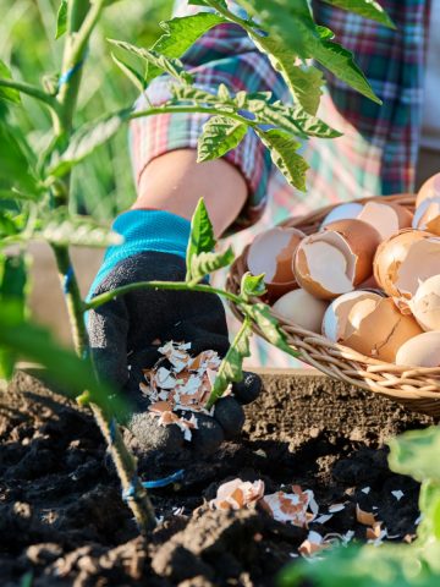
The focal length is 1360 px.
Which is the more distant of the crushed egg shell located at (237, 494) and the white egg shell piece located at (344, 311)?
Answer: the white egg shell piece
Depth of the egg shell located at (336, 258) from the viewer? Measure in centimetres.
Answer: 86.8 cm
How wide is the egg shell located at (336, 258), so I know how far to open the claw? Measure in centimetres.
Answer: 4.1 cm
